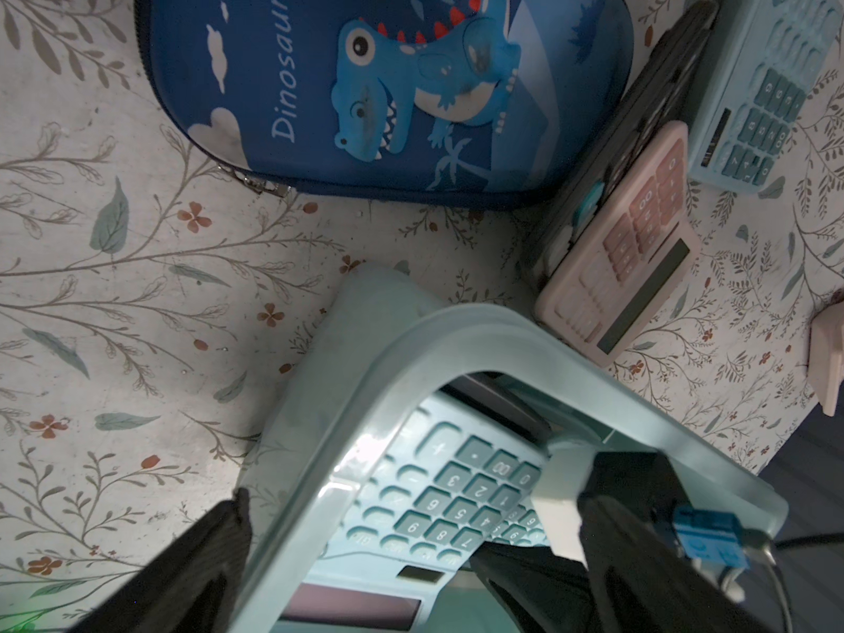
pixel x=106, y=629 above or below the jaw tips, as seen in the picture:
Below.
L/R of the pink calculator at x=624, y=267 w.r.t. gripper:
Right.
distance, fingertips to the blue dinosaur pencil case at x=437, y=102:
6.1 inches.
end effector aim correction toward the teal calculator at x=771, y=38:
Right by 9.0 inches and up by 5.3 inches.
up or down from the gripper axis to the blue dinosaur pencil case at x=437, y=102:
Up.
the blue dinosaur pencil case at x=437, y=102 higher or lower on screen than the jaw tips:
Higher.
